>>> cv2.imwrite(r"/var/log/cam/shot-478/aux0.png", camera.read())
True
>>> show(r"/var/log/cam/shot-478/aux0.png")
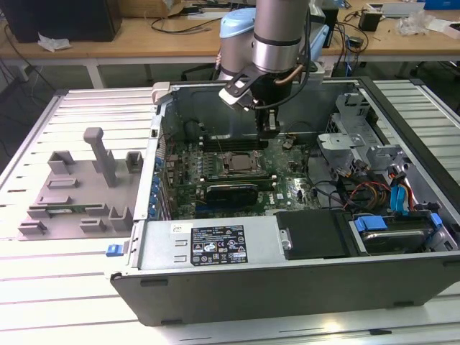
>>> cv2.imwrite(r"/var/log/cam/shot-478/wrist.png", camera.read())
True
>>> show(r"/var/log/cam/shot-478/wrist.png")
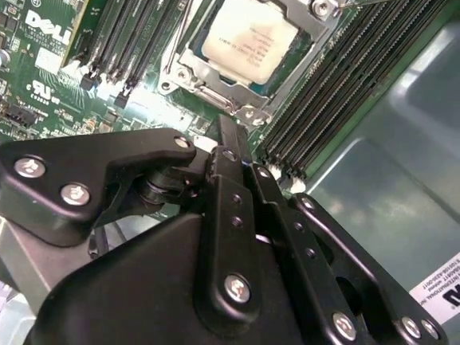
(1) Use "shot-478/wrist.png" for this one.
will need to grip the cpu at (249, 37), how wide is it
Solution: 4.4 cm
